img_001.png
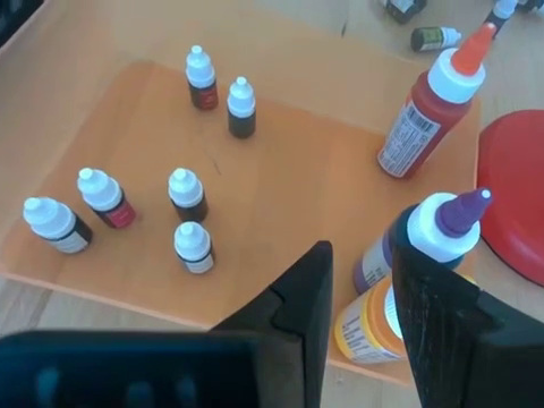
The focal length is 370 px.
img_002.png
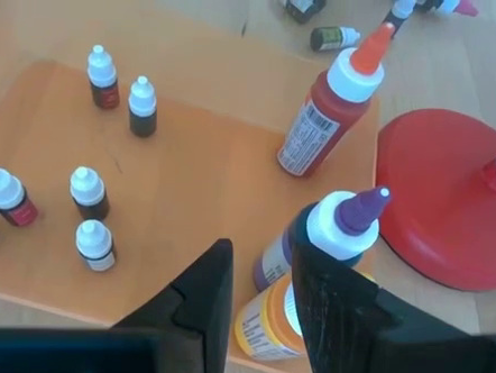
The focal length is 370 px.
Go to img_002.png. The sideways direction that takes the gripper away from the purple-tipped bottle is left.
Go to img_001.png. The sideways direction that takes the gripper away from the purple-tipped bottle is left.
